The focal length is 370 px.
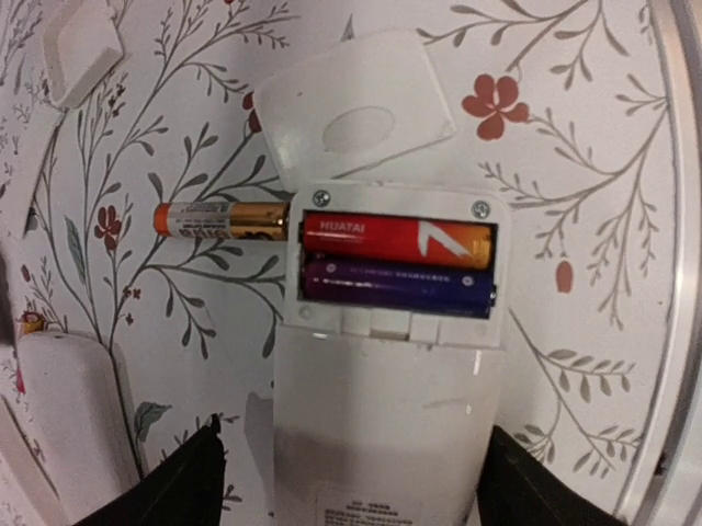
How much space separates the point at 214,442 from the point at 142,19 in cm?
15.1

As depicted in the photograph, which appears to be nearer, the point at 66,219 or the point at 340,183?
the point at 340,183

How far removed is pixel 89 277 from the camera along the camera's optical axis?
0.119 meters

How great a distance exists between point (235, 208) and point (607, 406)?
4.75 inches

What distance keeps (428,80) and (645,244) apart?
0.076 meters

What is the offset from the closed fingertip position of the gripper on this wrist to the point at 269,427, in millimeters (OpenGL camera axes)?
(-25, -1, -13)

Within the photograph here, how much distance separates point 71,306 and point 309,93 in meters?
0.123

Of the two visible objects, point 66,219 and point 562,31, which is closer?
point 562,31

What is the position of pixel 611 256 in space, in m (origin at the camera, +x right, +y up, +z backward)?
(0.072, 0.000, -0.085)

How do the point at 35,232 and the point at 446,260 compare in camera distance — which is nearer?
the point at 446,260

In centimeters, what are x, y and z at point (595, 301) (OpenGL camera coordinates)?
(6.7, -1.2, -8.6)

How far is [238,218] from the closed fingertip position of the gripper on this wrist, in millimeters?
69

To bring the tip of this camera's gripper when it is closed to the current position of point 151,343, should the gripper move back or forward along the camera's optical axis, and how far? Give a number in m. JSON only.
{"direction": "forward", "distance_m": 0.020}

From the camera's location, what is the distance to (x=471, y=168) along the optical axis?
9.1 cm

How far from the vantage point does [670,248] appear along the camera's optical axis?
80 millimetres

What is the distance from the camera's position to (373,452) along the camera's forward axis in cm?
8.0

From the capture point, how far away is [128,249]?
0.114m

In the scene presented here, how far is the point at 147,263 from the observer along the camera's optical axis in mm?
112

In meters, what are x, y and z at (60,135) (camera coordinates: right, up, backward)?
(-0.121, 0.052, -0.120)

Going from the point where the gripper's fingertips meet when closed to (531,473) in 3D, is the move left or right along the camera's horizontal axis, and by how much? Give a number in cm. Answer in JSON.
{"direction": "right", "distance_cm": 3.9}

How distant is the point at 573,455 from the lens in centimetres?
8.9

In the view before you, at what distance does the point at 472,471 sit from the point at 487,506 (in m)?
0.015

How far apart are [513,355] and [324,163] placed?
2.84 inches

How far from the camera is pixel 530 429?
0.091 m

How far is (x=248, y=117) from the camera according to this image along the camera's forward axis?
10.2 centimetres
